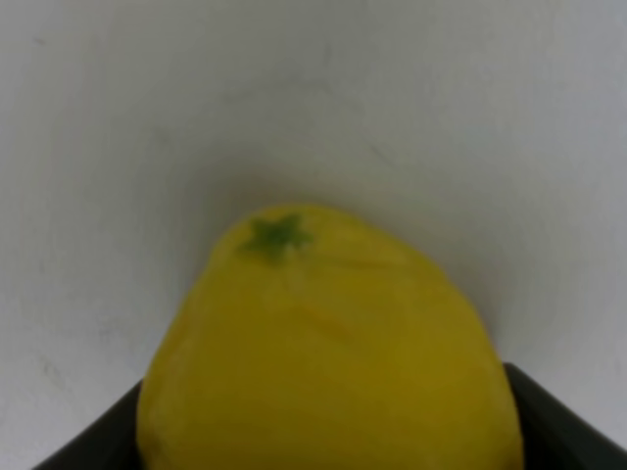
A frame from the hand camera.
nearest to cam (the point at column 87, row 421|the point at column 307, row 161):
the point at column 307, row 161
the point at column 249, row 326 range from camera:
0.083 m
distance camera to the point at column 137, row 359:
0.127 m
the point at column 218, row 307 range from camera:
0.086 m
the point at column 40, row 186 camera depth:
0.110 m
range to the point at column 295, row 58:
0.098 m
